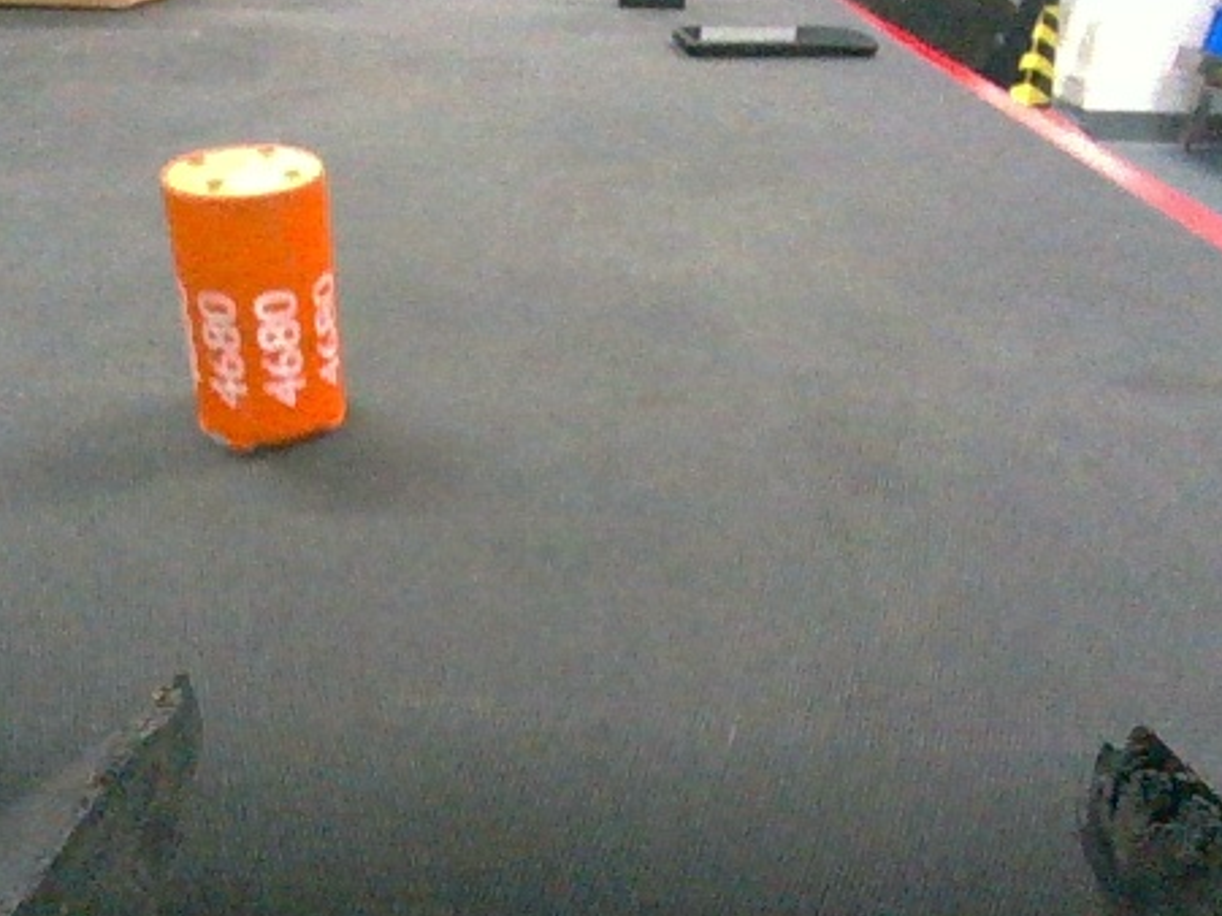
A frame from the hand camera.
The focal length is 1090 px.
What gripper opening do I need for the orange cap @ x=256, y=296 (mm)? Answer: 43 mm.
